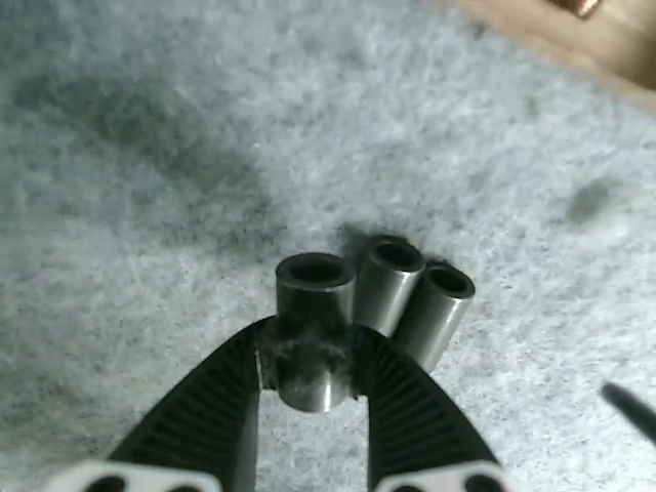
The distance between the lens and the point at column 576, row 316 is 15.5cm.
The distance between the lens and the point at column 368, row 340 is 11.4cm.
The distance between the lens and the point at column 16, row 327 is 15.4cm.
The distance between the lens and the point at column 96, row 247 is 13.8cm.
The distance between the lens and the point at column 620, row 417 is 18.5cm.
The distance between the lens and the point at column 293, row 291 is 9.8cm.
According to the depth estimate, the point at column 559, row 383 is 17.3cm from the camera.
